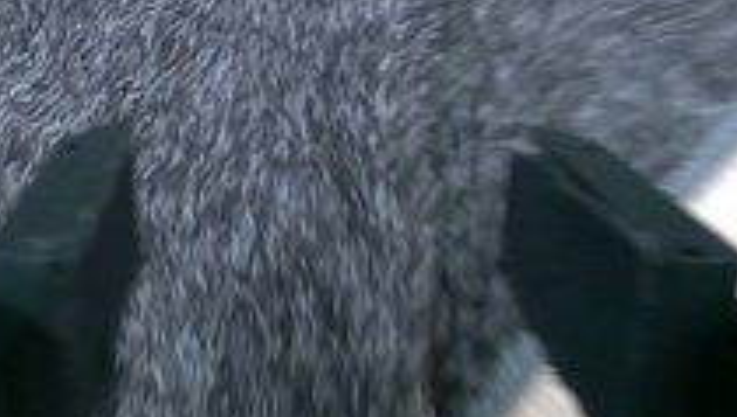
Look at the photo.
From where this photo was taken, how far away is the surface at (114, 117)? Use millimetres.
The depth is 151 mm.
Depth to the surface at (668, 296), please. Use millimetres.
That's 76 mm.
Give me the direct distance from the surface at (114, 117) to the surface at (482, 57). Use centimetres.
About 7.8 cm, straight-line.
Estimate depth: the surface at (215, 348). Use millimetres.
About 136 mm from the camera.
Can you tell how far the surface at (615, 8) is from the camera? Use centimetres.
Depth: 17.0 cm.
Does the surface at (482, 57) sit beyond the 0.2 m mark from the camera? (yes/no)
No.
